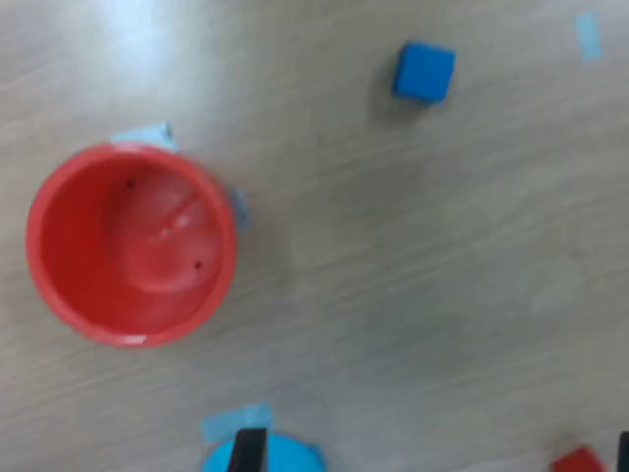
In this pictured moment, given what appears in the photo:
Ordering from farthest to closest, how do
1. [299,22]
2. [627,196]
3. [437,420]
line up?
[437,420], [627,196], [299,22]

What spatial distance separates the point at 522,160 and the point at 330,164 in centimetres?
11.0

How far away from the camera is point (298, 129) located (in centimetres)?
34.1

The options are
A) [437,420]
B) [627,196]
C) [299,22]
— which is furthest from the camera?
[437,420]

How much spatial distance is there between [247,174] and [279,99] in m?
0.046

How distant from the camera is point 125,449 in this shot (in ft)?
1.240

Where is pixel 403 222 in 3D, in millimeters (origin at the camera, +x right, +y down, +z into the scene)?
(53, -9, 353)

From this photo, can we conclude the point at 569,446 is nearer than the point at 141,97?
No

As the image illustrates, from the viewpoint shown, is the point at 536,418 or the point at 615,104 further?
the point at 536,418

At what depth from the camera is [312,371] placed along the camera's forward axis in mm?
370

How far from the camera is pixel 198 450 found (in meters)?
0.379

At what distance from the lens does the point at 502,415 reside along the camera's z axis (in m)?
0.378

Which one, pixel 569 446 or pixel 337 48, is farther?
pixel 569 446

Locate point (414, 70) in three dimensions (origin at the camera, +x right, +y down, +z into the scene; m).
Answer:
(0.052, -0.086, 0.310)

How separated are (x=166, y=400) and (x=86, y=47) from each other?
0.211m

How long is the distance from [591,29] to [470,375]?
0.210 m

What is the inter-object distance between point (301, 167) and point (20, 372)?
8.29 inches

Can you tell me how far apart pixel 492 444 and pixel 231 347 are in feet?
0.576

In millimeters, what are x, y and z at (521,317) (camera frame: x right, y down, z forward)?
(126, 48, 365)

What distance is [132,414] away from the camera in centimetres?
37.4

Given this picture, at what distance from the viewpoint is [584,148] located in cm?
34.6

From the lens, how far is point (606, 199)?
1.156 feet

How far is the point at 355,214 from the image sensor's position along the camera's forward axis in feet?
1.153
